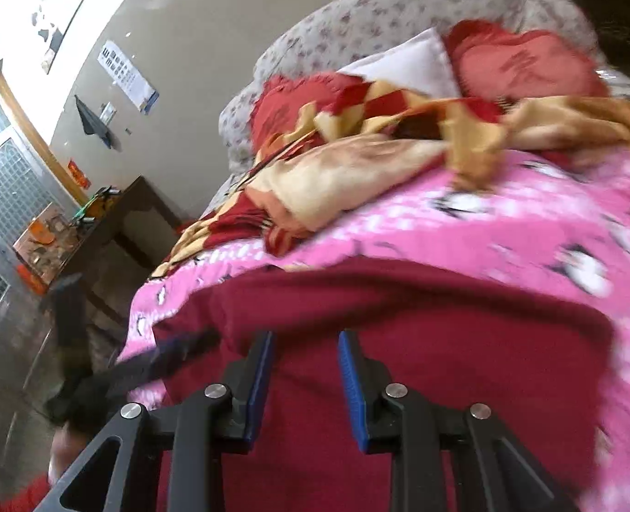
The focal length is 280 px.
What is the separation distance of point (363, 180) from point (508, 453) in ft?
0.90

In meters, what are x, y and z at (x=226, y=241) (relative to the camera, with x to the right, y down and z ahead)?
(-0.132, -0.022, 0.408)

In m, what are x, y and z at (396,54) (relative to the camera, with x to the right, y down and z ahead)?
(0.206, -0.502, 0.555)

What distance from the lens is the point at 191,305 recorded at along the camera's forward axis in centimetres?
33.0

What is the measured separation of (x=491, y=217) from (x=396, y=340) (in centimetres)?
13.3

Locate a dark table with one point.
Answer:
[114, 232]

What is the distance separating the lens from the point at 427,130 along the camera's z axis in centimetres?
28.7

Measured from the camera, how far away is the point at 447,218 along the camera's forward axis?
0.22 metres

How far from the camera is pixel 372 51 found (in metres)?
0.62

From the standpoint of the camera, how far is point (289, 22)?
0.83 meters

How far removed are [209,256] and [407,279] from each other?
32.6 cm

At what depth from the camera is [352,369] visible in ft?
0.27

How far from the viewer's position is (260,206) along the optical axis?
0.38 meters

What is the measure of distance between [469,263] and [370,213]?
0.396 ft

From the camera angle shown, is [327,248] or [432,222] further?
[327,248]

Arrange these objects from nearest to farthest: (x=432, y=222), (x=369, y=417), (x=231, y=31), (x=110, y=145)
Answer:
(x=369, y=417) < (x=432, y=222) < (x=231, y=31) < (x=110, y=145)

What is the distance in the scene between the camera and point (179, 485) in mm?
35

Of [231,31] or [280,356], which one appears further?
[231,31]
